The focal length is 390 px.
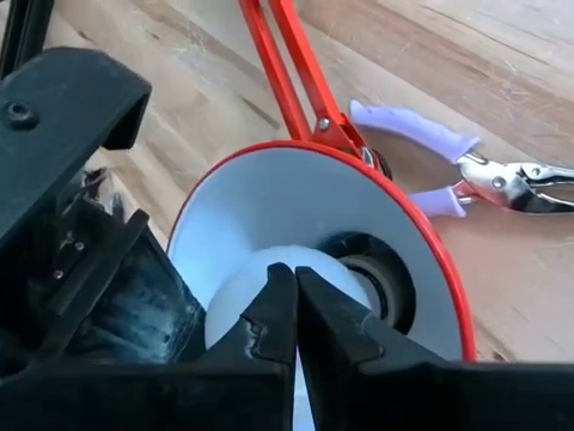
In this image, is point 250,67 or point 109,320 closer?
point 109,320

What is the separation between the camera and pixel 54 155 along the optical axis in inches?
2.60

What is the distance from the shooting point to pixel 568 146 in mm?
192

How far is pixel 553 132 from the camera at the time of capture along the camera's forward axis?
19.6cm

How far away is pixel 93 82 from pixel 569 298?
22.1 cm

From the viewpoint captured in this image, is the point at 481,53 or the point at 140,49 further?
the point at 140,49

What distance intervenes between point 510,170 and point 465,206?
2.9 cm

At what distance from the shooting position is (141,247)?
13.7 cm

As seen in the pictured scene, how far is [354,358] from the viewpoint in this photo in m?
0.06

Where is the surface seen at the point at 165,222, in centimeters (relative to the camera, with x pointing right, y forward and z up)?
(-11.5, 36.1, -0.6)

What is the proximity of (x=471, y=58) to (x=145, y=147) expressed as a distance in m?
0.29

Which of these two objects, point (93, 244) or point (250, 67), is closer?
point (93, 244)

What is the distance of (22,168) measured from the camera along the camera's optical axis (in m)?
0.06

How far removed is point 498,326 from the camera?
0.695ft

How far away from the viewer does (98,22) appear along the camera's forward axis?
414 mm

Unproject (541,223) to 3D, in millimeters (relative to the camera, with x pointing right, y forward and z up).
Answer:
(125, 199, -4)

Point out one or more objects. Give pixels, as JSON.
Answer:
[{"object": "socket", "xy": [372, 278]}]
